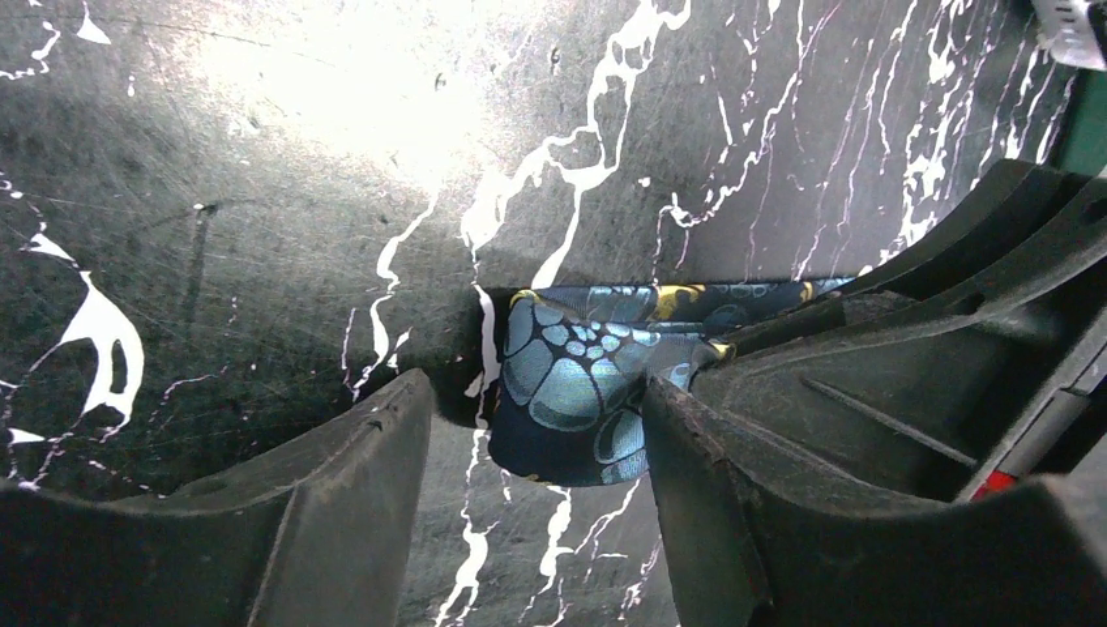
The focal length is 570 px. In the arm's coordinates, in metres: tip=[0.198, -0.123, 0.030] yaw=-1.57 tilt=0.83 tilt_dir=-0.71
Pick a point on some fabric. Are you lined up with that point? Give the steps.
Fabric: at (593, 338)
Where the gripper would land if it went straight down: (534, 385)
Offset right in the image: about 0.011 m
Offset up in the image: about 0.014 m
Image right, in the arm's axes = (cos(yaw), sin(yaw)) = (cos(-1.57), sin(-1.57)) = (0.001, -1.000)
Image up, in the arm's axes = (-sin(yaw), cos(yaw)) = (1.000, 0.001)
Move = offset right * image right + offset up * image up = 0.011 * (0.001, -1.000) + 0.014 * (1.000, 0.001) = (0.014, -0.011) m
Target = tip + move = (0.198, -0.123) + (0.014, -0.011) = (0.212, -0.134) m
Length of the move = sqrt(0.014^2 + (-0.011)^2) = 0.018 m
Lined up (within 0.02 m)? 0.018 < 0.02, so yes
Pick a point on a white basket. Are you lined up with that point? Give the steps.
White basket: at (1071, 42)
Where the gripper would land if it went straight down: (534, 385)
Offset right in the image: about 0.358 m
Offset up in the image: about 0.120 m
Image right, in the arm's axes = (cos(yaw), sin(yaw)) = (cos(-1.57), sin(-1.57)) = (0.001, -1.000)
Image up, in the arm's axes = (-sin(yaw), cos(yaw)) = (1.000, 0.001)
Move = offset right * image right + offset up * image up = 0.358 * (0.001, -1.000) + 0.120 * (1.000, 0.001) = (0.120, -0.358) m
Target = tip + move = (0.198, -0.123) + (0.120, -0.358) = (0.318, -0.481) m
Length of the move = sqrt(0.120^2 + (-0.358)^2) = 0.378 m
Lined up (within 0.02 m)? 0.378 >= 0.02, so no
